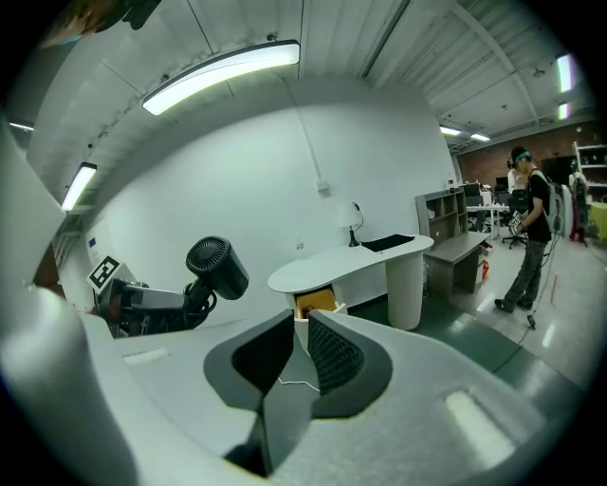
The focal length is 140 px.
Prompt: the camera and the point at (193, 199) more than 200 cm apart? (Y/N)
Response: N

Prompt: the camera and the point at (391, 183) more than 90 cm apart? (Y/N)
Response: Y

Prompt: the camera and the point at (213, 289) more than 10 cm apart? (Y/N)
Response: Y

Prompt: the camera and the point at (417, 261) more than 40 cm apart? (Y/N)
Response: Y

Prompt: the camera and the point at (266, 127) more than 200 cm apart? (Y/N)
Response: N

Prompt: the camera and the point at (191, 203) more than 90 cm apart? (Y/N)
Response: Y

